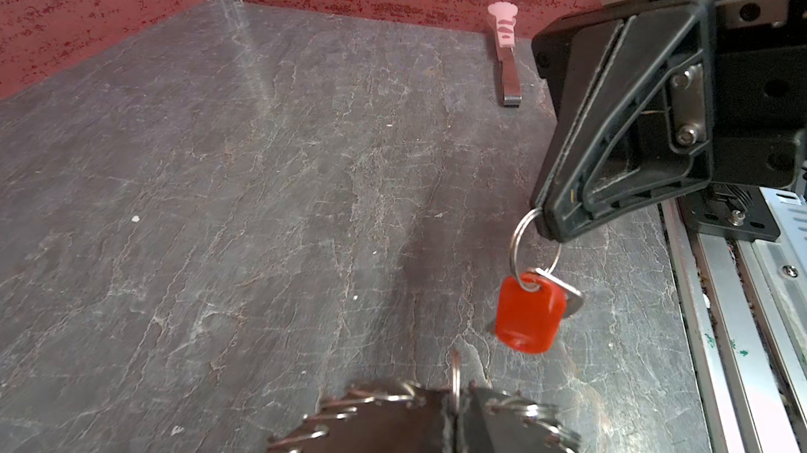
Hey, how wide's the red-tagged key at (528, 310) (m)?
0.020m.
